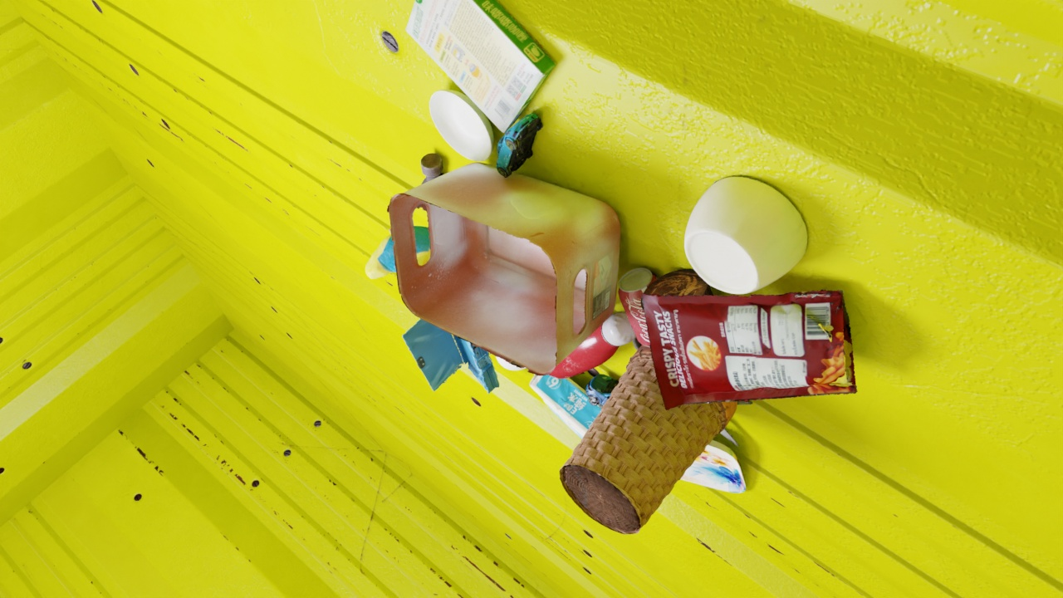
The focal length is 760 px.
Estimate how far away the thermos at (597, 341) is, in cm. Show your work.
Edge pixels: (549, 374), (627, 317)
Actual span parallel to the image plane ~ 14.1 cm
Apparent span = sqrt((627 - 549)**2 + (374 - 317)**2) = 97 px
Depth = focal length * actual span / apparent span = 760 * 14.1 / 97 = 110.5 cm
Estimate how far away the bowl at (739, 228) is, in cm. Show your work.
Edge pixels: (684, 237), (808, 237)
Actual span parallel to the image plane ~ 12.2 cm
Apparent span = 808 - 684 = 124 px
Depth = focal length * actual span / apparent span = 760 * 12.2 / 124 = 74.8 cm
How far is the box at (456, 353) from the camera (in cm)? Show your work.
Edge pixels: (403, 338), (498, 384)
Actual span parallel to the image plane ~ 18.6 cm
Apparent span = sqrt((498 - 403)**2 + (384 - 338)**2) = 106 px
Depth = focal length * actual span / apparent span = 760 * 18.6 / 106 = 133.4 cm
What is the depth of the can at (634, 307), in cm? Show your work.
Edge pixels: (643, 267), (639, 344)
Actual span parallel to the image plane ~ 9.6 cm
Apparent span = sqrt((643 - 639)**2 + (344 - 267)**2) = 77 px
Depth = focal length * actual span / apparent span = 760 * 9.6 / 77 = 94.8 cm
